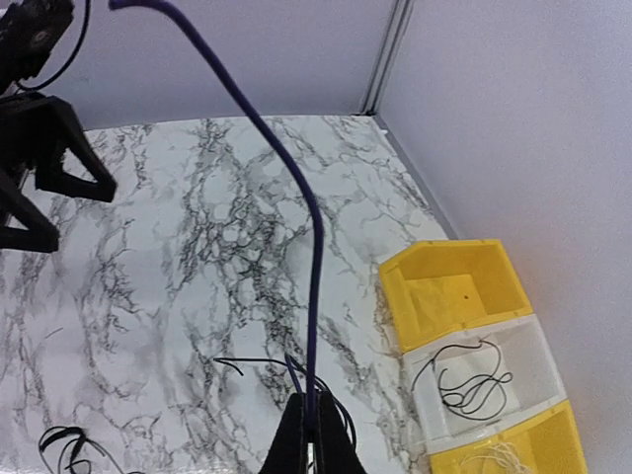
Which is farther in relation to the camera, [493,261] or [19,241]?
[493,261]

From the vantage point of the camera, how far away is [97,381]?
0.988ft

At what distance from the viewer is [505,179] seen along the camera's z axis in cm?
43.4

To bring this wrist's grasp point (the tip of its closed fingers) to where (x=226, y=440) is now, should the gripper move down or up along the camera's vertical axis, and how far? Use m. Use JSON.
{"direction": "down", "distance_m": 0.157}

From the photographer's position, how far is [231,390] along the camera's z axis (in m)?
0.331

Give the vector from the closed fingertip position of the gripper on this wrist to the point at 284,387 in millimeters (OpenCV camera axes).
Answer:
(-26, 113, 250)

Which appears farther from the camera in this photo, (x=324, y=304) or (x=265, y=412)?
(x=324, y=304)

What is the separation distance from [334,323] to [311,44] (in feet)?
1.773

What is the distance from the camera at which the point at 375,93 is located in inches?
28.91

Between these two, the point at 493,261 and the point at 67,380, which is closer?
the point at 67,380

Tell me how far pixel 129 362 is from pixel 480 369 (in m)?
0.430

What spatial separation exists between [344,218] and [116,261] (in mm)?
332

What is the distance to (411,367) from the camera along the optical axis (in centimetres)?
34.6

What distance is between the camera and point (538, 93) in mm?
350

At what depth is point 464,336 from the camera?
1.084 feet

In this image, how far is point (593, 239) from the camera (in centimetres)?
30.1

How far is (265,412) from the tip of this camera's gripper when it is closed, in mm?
269

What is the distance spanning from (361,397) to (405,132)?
1.728ft

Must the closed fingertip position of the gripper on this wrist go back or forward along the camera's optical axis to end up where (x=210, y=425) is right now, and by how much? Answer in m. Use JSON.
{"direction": "forward", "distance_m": 0.209}

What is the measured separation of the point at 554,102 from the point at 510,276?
0.780 feet

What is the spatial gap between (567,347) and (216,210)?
521mm

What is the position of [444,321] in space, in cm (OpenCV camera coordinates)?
(18.4, 11.7, 42.6)

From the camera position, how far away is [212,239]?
1.469ft

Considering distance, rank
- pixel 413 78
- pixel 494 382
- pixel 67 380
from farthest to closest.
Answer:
1. pixel 413 78
2. pixel 494 382
3. pixel 67 380

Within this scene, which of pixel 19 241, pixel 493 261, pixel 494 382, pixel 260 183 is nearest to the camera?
pixel 19 241

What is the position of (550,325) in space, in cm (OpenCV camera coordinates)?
(32.4, 12.1, 36.5)

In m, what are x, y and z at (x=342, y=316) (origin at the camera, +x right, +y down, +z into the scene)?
(0.042, 0.100, 0.410)
